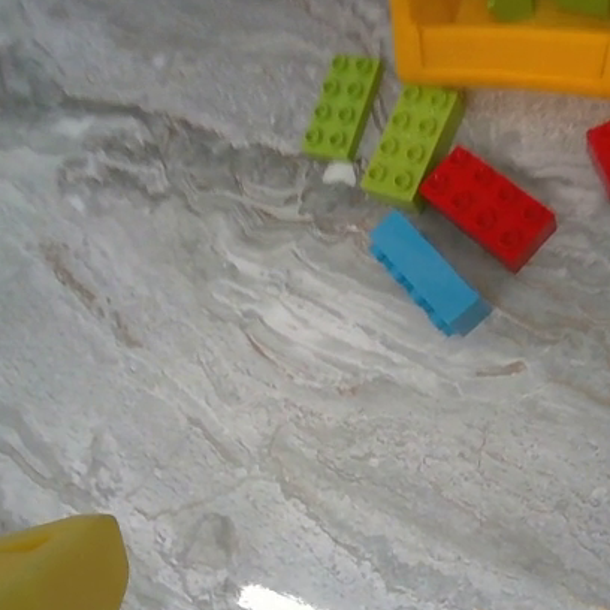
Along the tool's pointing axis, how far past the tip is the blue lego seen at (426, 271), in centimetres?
Still 18.9 cm.

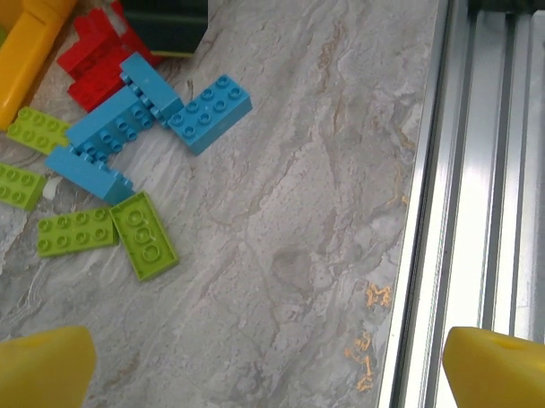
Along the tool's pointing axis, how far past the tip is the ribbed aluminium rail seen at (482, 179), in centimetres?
Still 17.7 cm.

